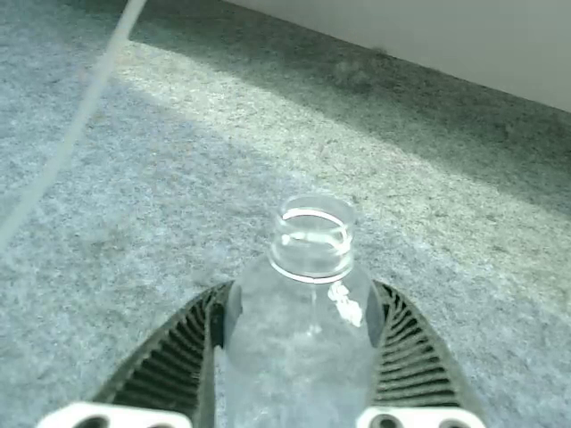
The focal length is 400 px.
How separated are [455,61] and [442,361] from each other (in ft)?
1.314

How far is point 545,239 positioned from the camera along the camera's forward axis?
0.257 meters

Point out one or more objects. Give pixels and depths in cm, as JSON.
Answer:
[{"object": "pale wall", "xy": [446, 35], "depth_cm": 40.7}]

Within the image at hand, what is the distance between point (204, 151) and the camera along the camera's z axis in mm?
304

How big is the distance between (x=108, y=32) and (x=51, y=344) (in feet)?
1.266

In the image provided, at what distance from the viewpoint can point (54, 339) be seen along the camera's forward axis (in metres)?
0.191

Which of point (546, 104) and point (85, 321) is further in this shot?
point (546, 104)

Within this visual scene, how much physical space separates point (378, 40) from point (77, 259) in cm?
38.1

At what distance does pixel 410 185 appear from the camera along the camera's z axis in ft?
0.949

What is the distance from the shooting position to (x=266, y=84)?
1.265 ft

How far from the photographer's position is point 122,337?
194mm

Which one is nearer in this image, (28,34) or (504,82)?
(504,82)

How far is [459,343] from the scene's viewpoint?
202 millimetres

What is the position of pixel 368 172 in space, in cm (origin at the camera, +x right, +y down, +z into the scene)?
(5.4, -3.1, 29.7)

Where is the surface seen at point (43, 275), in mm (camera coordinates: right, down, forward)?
(-135, 33, 216)

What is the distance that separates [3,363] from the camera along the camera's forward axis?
0.181m

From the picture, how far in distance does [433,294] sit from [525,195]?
0.123 metres

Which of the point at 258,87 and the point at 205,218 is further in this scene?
the point at 258,87
